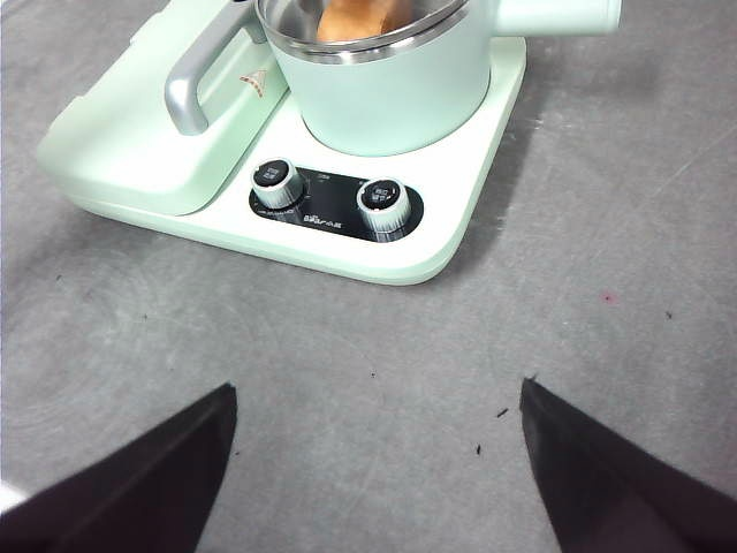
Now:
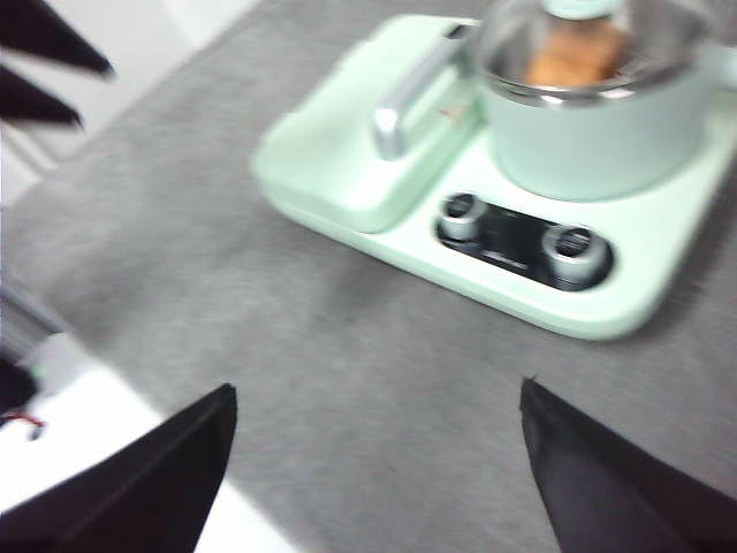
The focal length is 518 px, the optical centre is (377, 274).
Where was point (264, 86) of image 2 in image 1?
[51, 73]
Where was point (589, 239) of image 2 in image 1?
[398, 190]
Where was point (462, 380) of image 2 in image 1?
[301, 349]
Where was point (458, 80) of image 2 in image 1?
[254, 44]
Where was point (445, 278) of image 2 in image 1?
[268, 249]
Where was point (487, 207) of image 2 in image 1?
[300, 172]
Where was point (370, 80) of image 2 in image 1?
[162, 52]
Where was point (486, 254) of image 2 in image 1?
[304, 218]
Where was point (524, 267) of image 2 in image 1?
[342, 226]
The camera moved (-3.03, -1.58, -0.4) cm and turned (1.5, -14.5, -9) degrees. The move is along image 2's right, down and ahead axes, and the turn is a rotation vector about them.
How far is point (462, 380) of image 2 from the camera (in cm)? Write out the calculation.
Match in image 1: (301, 349)
Lens distortion: small
Without the rotation = (301, 349) rotated by (-1.5, 14.5, 9) degrees = (420, 360)
Disparity in x = 420 - 462 = -42 px
Pixels from centre = 420 - 377 = 43 px
Depth = (focal length * move right - pixels from centre * move ahead) / disparity = (518 * (-3.03) - 43 * (-0.4)) / (-42) = (-1569.54 - (-17.2)) / (-42) = -1552.34 / (-42) = 37.0 cm
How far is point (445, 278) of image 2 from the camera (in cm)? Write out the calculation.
Match in image 1: (268, 249)
Lens distortion: small
Without the rotation = (268, 249) rotated by (-1.5, 14.5, 9) degrees = (404, 257)
Disparity in x = 404 - 445 = -41 px
Pixels from centre = 404 - 377 = 27 px
Depth = (focal length * move right - pixels from centre * move ahead) / disparity = (518 * (-3.03) - 27 * (-0.4)) / (-41) = (-1569.54 - (-10.8)) / (-41) = -1558.74 / (-41) = 38.0 cm
